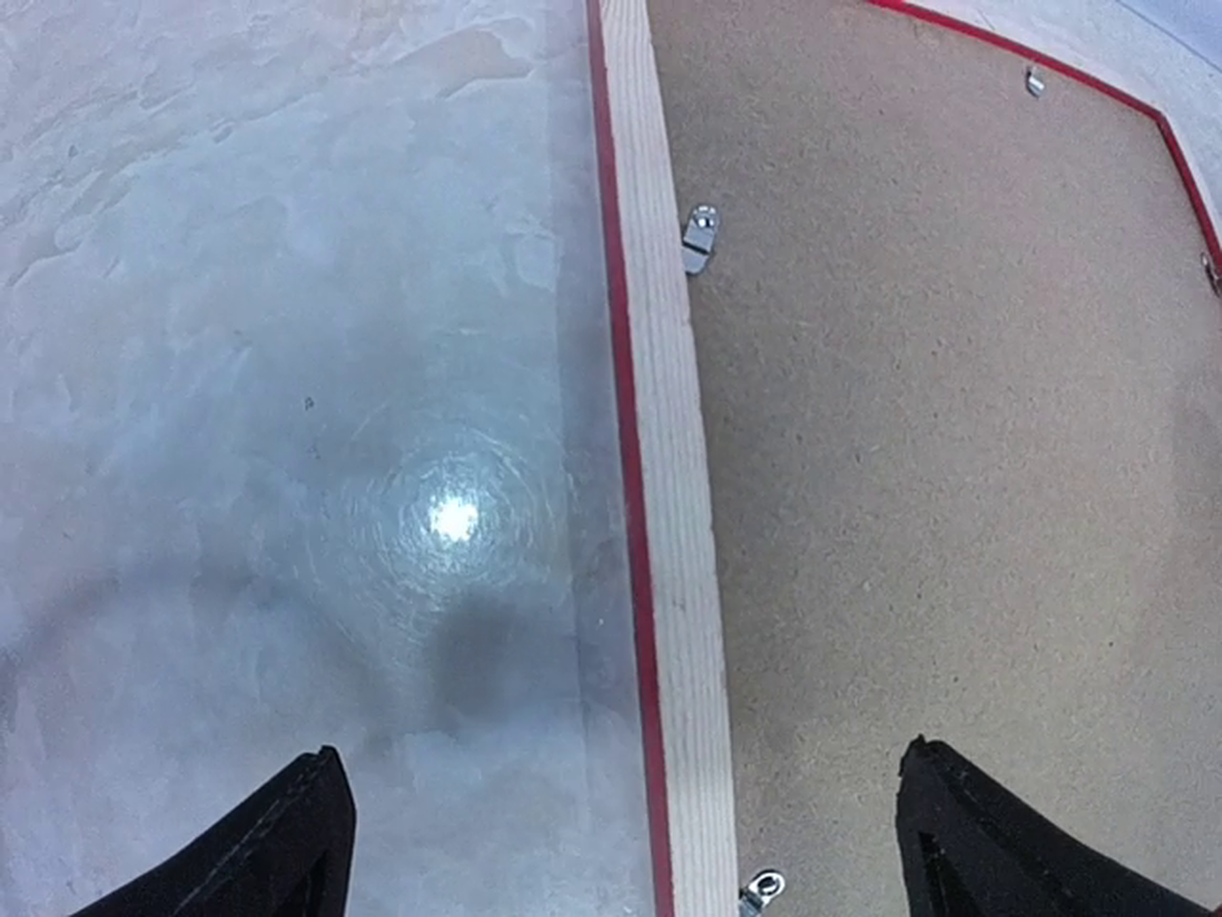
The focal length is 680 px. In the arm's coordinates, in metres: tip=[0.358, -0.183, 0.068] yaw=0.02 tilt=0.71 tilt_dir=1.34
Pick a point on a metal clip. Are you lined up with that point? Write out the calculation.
Metal clip: at (701, 220)
Spot straight below the gripper: (567, 730)
Offset right in the image ≈ 0.039 m
Offset up in the image ≈ 0.134 m
Image right, in the arm's axes = (cos(yaw), sin(yaw)) = (cos(0.02), sin(0.02)) = (1.000, 0.020)
Image up, in the arm's axes = (-sin(yaw), cos(yaw)) = (-0.020, 1.000)
Move = offset right × image right + offset up × image up = 0.039 × (1.000, 0.020) + 0.134 × (-0.020, 1.000) = (0.036, 0.135) m
New position = tip + move = (0.358, -0.183) + (0.036, 0.135) = (0.394, -0.048) m
Distance to move = √(0.036² + 0.135²) = 0.140 m
Lined up (within 0.02 m)? 0.140 ≥ 0.02, so no
